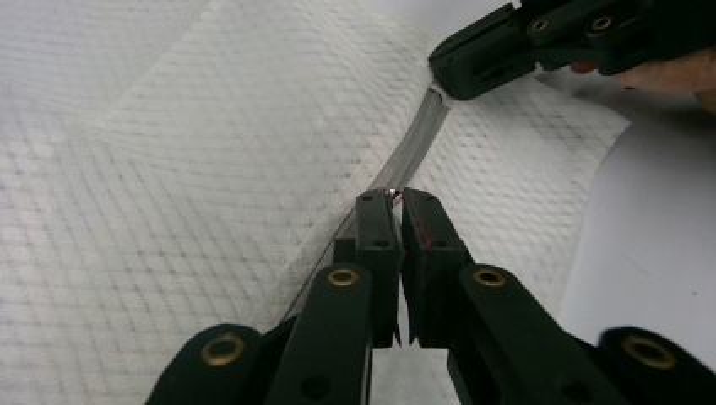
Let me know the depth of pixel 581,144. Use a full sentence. Measured from the camera, pixel 581,144 is 16.9 centimeters away.
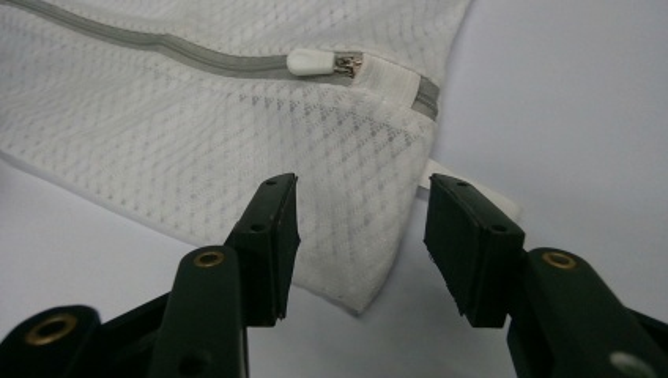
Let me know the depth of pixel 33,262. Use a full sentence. Measured from the camera, pixel 33,262 is 13.7 centimeters away.
